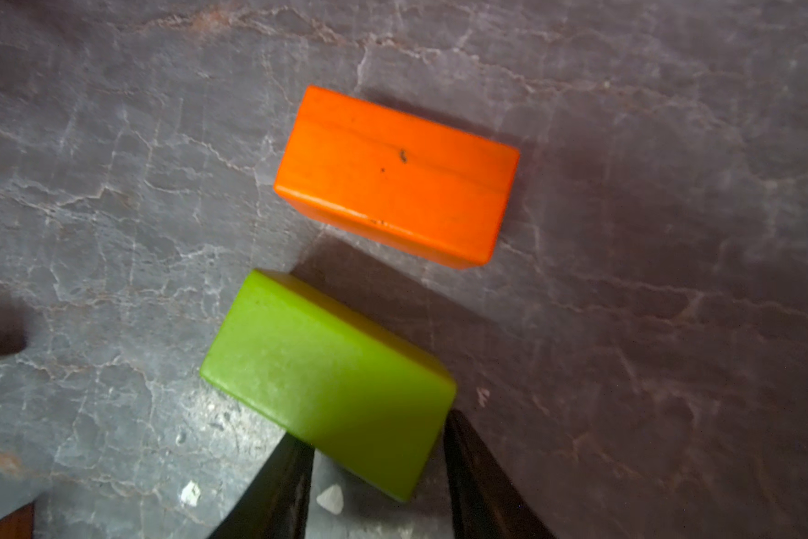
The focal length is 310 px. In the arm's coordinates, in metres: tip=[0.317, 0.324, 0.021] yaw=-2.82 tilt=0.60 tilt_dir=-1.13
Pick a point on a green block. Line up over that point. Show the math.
Green block: at (327, 384)
Where the gripper would land: (377, 433)
Offset right in the picture ≈ -0.011 m
Offset up in the picture ≈ 0.018 m
Picture right, in the arm's axes = (cos(yaw), sin(yaw)) = (cos(-2.82), sin(-2.82)) = (-0.949, -0.316)
Picture up, in the arm's axes = (-sin(yaw), cos(yaw)) = (0.316, -0.949)
Move = offset right · picture right + offset up · picture up = -0.011 · (-0.949, -0.316) + 0.018 · (0.316, -0.949) = (0.016, -0.014) m
New position = tip + move = (0.317, 0.324) + (0.016, -0.014) = (0.333, 0.310) m
Length of the move = √(0.016² + (-0.014)²) = 0.021 m
Already lined up (within 0.02 m)? 0.021 ≥ 0.02, so no
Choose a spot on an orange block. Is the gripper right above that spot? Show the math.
Orange block: at (398, 174)
Where the gripper would land: (377, 433)
Offset right in the picture ≈ 0.007 m
Offset up in the picture ≈ 0.068 m
Picture right, in the arm's axes = (cos(yaw), sin(yaw)) = (cos(-2.82), sin(-2.82)) = (-0.949, -0.316)
Picture up, in the arm's axes = (-sin(yaw), cos(yaw)) = (0.316, -0.949)
Move = offset right · picture right + offset up · picture up = 0.007 · (-0.949, -0.316) + 0.068 · (0.316, -0.949) = (0.015, -0.067) m
New position = tip + move = (0.317, 0.324) + (0.015, -0.067) = (0.332, 0.257) m
Length of the move = √(0.015² + (-0.067)²) = 0.069 m
Lined up (within 0.02 m)? 0.069 ≥ 0.02, so no
